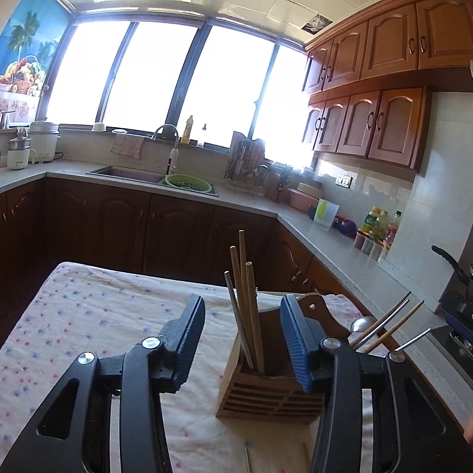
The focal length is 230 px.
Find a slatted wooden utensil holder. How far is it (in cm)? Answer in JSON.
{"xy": [248, 394], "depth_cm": 21.0}
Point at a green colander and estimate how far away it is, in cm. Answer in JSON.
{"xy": [186, 182], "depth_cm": 136.0}
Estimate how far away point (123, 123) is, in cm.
152.7
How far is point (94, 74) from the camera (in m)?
1.25
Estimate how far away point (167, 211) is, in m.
1.17
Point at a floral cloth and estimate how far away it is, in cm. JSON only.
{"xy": [100, 310], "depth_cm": 34.0}
